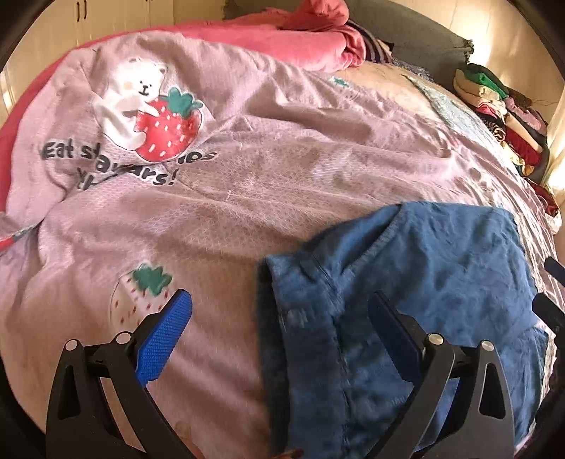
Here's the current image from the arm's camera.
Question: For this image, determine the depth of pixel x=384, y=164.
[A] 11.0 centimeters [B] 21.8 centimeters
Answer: [B]

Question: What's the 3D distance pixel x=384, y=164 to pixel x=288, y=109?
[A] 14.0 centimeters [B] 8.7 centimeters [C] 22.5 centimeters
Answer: [A]

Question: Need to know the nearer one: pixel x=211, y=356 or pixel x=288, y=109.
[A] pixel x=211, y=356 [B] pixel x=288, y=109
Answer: [A]

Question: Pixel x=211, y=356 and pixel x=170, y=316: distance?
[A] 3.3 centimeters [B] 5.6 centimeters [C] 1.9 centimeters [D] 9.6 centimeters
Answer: [B]

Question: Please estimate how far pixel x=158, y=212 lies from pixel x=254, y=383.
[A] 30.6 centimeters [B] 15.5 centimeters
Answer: [B]

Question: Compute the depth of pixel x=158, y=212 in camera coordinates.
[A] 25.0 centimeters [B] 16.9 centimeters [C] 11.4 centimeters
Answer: [B]

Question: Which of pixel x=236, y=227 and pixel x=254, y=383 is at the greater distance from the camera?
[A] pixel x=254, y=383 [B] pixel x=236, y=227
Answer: [B]

